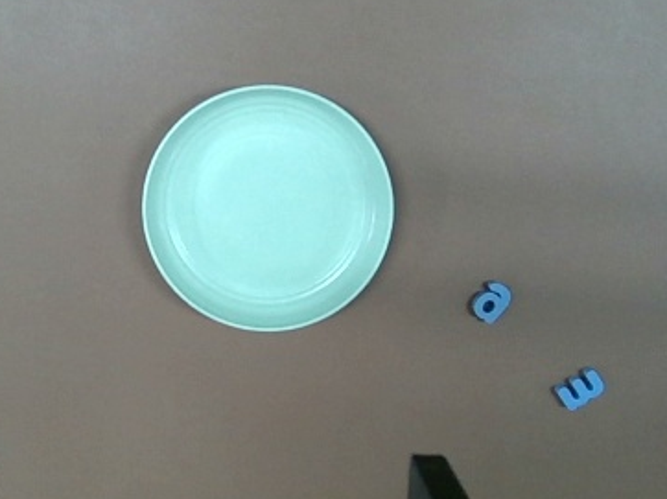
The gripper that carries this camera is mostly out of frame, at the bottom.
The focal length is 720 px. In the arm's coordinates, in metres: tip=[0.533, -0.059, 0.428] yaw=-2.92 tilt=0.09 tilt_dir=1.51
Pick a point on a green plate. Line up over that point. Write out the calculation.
Green plate: at (266, 201)
Going straight down, the gripper lands at: (245, 206)
Gap right in the picture ~ 0.016 m
Gap up in the picture ~ 0.004 m
Picture right, in the arm's axes = (cos(yaw), sin(yaw)) = (cos(-2.92), sin(-2.92)) = (-0.976, -0.220)
Picture up, in the arm's axes = (-sin(yaw), cos(yaw)) = (0.220, -0.976)
Move = gap right * picture right + gap up * picture up = 0.016 * (-0.976, -0.220) + 0.004 * (0.220, -0.976) = (-0.015, -0.007) m
Goal = tip + move = (0.533, -0.059) + (-0.015, -0.007) = (0.518, -0.066) m
Length of the move = sqrt((-0.015)**2 + (-0.007)**2) = 0.017 m
Lined up to begin with (within 0.02 m)? 0.017 < 0.02, so yes
